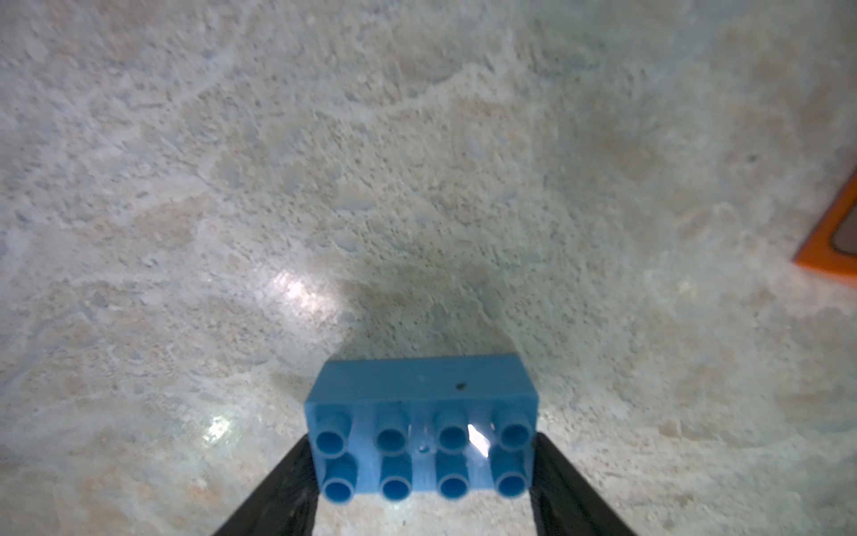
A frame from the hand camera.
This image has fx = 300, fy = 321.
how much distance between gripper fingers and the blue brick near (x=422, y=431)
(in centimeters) 1.7 cm
